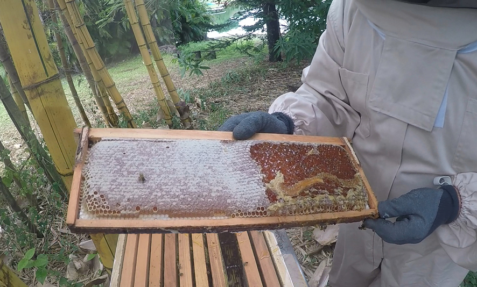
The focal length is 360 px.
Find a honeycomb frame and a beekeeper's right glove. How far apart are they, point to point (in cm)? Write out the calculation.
Honeycomb frame: at (215, 220), depth ≈ 53.3 cm
Beekeeper's right glove: at (258, 124), depth ≈ 61.4 cm
Offset across the image ≈ 16.3 cm
Depth offset = 61.4 − 53.3 = 8.1 cm
Total distance = √(offset across the image² + depth offset²) = √(16.3² + 8.1²) = 18.2 cm
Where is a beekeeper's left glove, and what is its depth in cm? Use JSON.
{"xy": [415, 214], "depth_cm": 54.3}
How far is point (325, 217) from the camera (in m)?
0.559
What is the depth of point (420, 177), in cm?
58.2
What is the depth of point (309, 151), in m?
0.638
